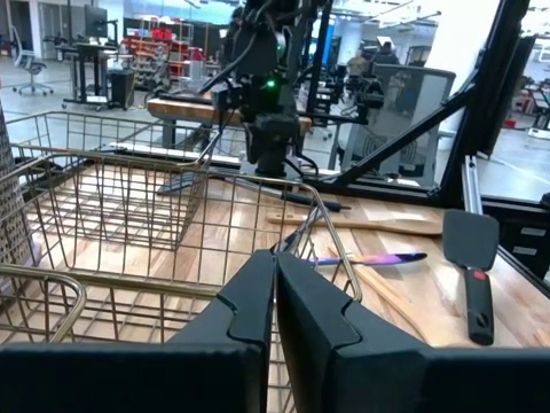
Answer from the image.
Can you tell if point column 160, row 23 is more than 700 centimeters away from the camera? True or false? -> False.
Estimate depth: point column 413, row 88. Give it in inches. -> Roughly 70.8 inches from the viewpoint.
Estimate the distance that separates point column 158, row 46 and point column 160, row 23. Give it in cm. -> approx 27.6 centimeters
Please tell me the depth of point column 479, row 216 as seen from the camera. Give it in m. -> Point column 479, row 216 sits about 0.592 meters away.
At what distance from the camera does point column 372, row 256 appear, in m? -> It's 0.564 meters away.
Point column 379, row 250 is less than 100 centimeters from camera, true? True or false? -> True.
